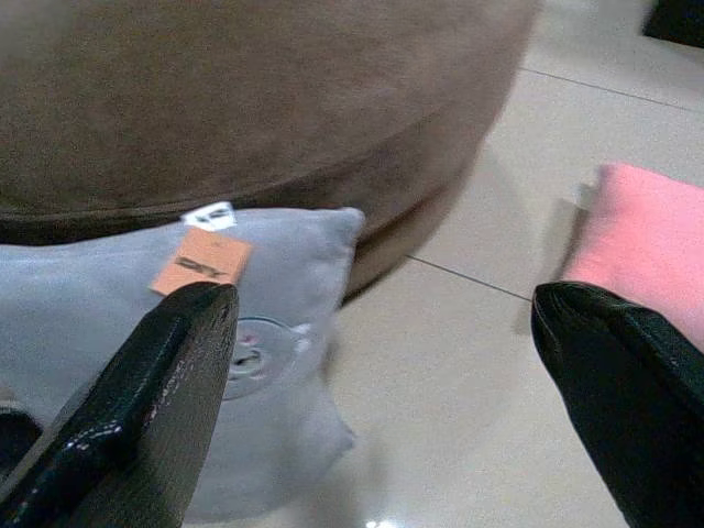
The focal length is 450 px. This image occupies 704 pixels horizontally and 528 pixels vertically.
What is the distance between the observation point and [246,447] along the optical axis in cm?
36.1

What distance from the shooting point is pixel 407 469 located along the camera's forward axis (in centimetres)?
53.0

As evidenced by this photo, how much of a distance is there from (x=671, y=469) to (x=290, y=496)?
0.495 meters

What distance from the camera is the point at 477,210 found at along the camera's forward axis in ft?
2.433

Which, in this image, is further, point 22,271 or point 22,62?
point 22,62

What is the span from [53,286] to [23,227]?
91 millimetres

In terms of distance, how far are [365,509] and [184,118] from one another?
45.2cm

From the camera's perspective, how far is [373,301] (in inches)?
25.57

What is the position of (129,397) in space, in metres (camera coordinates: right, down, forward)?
(-0.030, 0.019, 0.061)

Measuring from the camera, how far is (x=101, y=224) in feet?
1.042

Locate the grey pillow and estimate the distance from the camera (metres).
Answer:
(281, 440), 0.391 metres

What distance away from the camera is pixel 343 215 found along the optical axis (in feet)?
0.974

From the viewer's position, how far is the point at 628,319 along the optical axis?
74 millimetres

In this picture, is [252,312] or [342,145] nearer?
[252,312]

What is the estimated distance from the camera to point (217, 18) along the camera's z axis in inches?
13.64

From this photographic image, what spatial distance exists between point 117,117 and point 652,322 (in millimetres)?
341

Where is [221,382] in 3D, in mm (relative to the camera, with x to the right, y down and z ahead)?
(-27, 26, 95)

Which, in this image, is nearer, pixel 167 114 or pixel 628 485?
pixel 628 485
